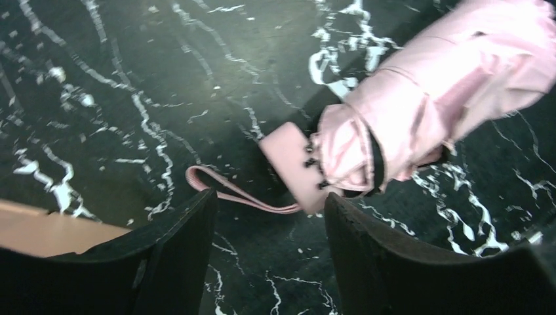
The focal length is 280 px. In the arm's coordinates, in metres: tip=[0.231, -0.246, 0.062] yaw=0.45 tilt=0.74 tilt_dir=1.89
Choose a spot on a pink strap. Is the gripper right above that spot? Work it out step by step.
Pink strap: pixel (252, 201)
Spot straight below the gripper: (261, 176)
Error right in the image ≈ -0.006 m
Error up in the image ≈ -0.018 m
Image right, in the arm's axes = (cos(yaw), sin(yaw)) = (cos(0.45), sin(0.45)) = (0.900, 0.435)
Image up, in the arm's axes = (-sin(yaw), cos(yaw)) = (-0.435, 0.900)
Move = error right · image right + error up · image up = -0.006 · (0.900, 0.435) + (-0.018) · (-0.435, 0.900) = (0.002, -0.019) m
Goal = tip + move = (0.231, -0.246) + (0.002, -0.019) = (0.233, -0.265) m
Length of the move = √(0.002² + (-0.019)²) = 0.019 m
Lined up (within 0.02 m)? 0.019 < 0.02, so yes
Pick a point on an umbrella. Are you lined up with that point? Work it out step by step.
Umbrella: pixel (469, 72)
Spot straight below the gripper: (261, 176)
Error right in the image ≈ 0.097 m
Error up in the image ≈ 0.062 m
Image right, in the arm's axes = (cos(yaw), sin(yaw)) = (cos(0.45), sin(0.45)) = (0.900, 0.435)
Image up, in the arm's axes = (-sin(yaw), cos(yaw)) = (-0.435, 0.900)
Move = error right · image right + error up · image up = 0.097 · (0.900, 0.435) + 0.062 · (-0.435, 0.900) = (0.060, 0.098) m
Goal = tip + move = (0.231, -0.246) + (0.060, 0.098) = (0.291, -0.148) m
Length of the move = √(0.060² + 0.098²) = 0.115 m
Lined up (within 0.02 m)? 0.115 ≥ 0.02, so no
